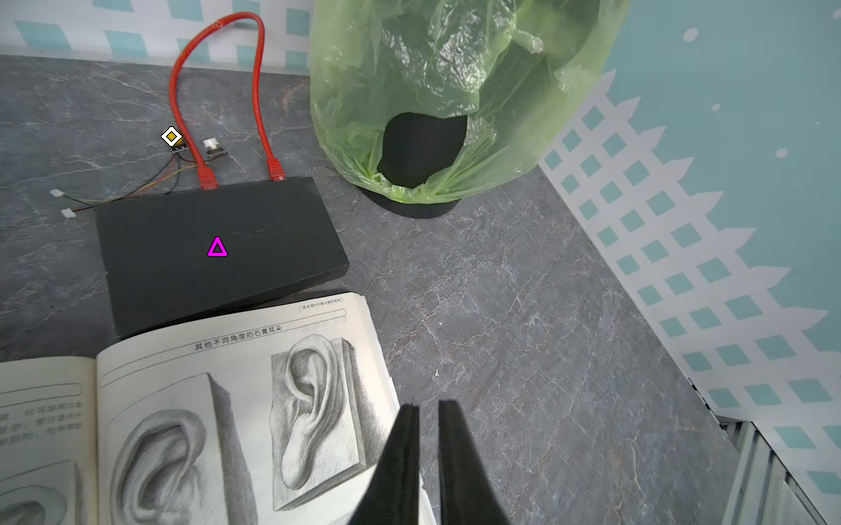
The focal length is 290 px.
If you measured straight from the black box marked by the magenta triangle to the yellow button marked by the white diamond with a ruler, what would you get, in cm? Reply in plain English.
Just about 11.9 cm.

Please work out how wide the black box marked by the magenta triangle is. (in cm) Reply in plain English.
roughly 10.2 cm

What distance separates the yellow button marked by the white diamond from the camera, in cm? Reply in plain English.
The yellow button marked by the white diamond sits about 26.9 cm away.

